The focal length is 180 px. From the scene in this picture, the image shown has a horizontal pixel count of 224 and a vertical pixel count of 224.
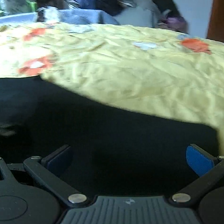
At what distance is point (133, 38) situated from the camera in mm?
468

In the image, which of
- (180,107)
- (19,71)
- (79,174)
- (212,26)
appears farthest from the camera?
(212,26)

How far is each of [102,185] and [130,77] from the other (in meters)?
0.20

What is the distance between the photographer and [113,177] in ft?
0.50

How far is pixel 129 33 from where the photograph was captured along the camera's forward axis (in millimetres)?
509

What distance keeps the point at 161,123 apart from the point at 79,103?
0.11m

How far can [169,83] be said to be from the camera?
11.04 inches

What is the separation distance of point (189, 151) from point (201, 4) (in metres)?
2.26

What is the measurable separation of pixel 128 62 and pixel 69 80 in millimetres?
124

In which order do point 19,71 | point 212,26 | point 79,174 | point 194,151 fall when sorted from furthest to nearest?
point 212,26, point 19,71, point 79,174, point 194,151

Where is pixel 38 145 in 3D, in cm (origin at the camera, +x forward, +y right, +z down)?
(18.4, -8.3, 3.8)

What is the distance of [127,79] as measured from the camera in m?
0.29

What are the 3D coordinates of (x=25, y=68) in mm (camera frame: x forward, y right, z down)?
(355, -195, -95)

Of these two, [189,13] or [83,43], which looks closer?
[83,43]

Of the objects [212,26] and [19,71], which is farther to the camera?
[212,26]

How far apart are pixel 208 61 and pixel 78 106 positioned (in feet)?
0.99

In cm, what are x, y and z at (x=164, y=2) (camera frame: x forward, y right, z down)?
(171.8, 58.8, -127.9)

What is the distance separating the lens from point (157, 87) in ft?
0.90

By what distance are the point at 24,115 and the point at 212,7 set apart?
7.413ft

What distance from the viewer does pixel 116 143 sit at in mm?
183

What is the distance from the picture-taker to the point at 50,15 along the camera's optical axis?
2.744 feet

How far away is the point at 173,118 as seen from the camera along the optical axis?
216mm
